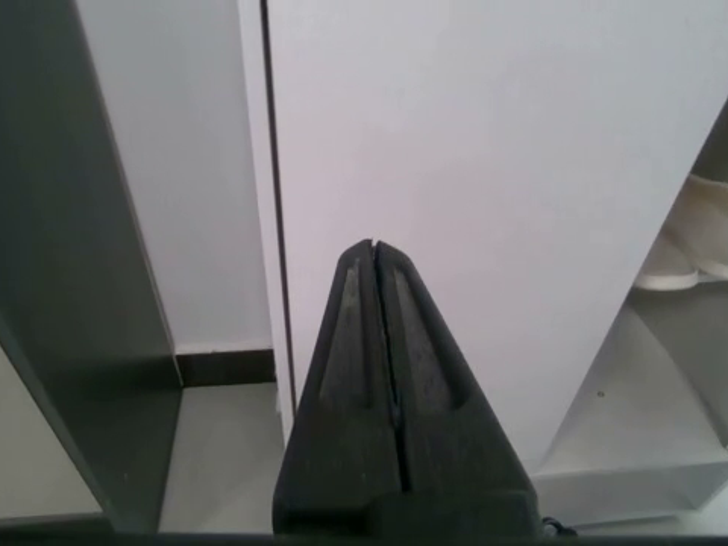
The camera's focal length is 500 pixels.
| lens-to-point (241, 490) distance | 56.3 cm |
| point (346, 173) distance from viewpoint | 24.0 cm |
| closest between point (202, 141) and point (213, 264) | point (202, 141) |
